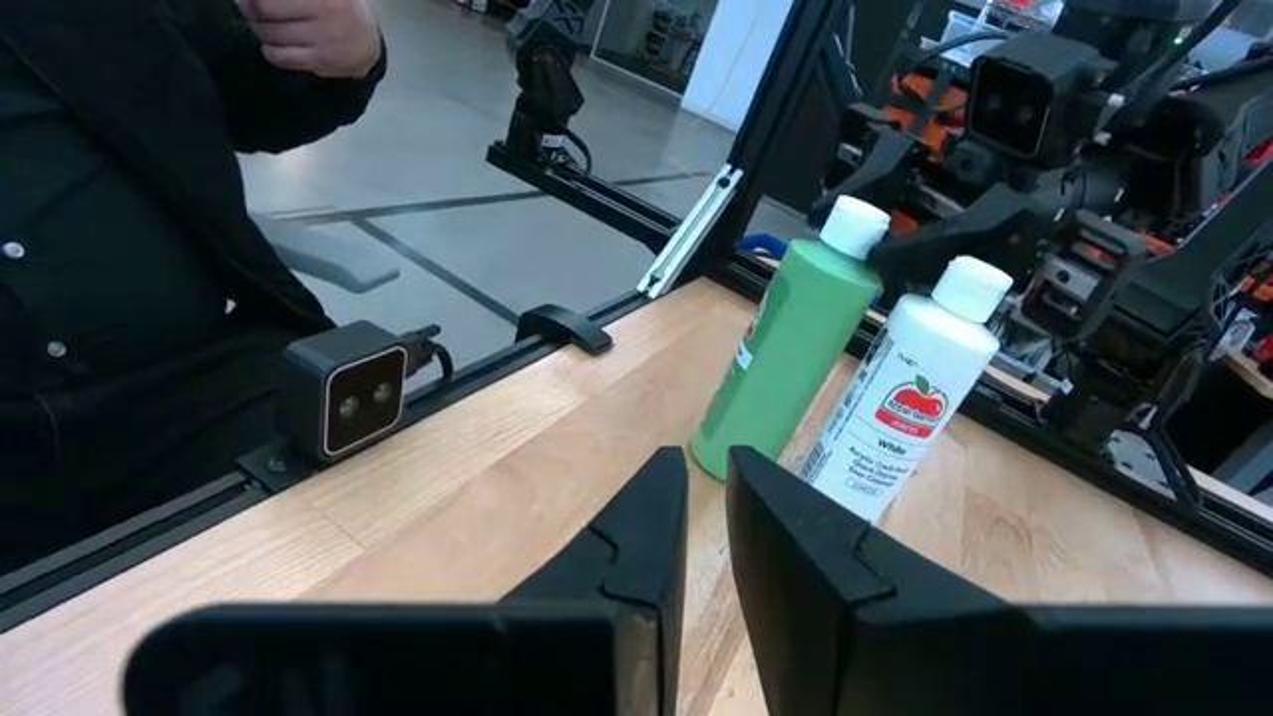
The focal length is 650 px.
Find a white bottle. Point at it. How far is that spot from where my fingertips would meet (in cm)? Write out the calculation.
Where the fingertips would meet: at (701, 470), depth ≈ 10.9 cm
White bottle: at (935, 347), depth ≈ 28.1 cm
Ahead = object depth - fingertip depth = 28.1 - 10.9 = 17.2 cm
Right of the fingertips ≈ 11.9 cm
Down from the fingertips ≈ -2.4 cm
Total distance = sqrt(ahead^2 + right^2 + down^2) = sqrt(17.2^2 + 11.9^2 + (-2.4)^2) = 21.1 cm
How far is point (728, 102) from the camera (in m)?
4.71
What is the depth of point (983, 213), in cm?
29.8
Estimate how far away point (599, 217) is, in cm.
68.2
